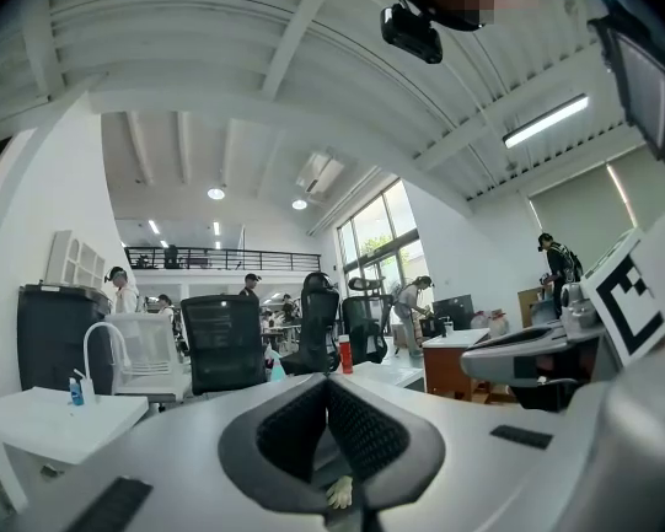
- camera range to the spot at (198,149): 4.29 m.
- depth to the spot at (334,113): 1.45 m.
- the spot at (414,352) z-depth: 2.73 m.
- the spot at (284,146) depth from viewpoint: 4.52 m.
